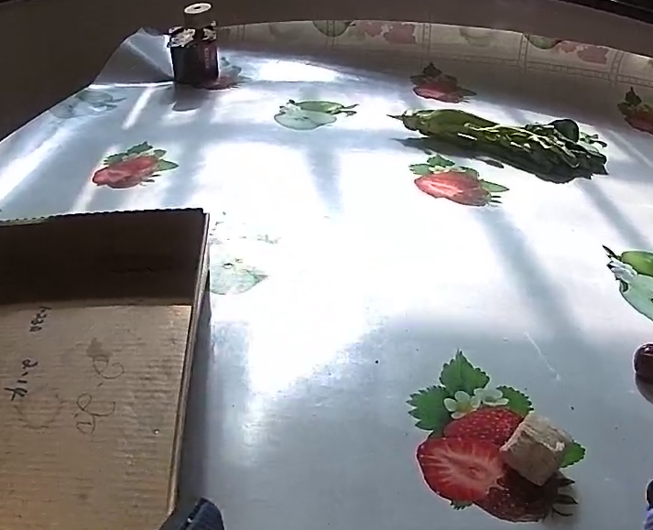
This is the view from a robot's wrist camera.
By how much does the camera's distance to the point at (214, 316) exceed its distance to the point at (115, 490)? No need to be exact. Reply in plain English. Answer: 4 inches behind.
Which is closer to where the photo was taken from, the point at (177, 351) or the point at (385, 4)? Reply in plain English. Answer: I'd say the point at (177, 351).
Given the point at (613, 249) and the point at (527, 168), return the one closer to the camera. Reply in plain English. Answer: It's the point at (613, 249).
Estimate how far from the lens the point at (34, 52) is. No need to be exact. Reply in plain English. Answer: Its depth is about 51 inches.
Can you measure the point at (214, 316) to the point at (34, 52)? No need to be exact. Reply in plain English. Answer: Close to 55 inches.
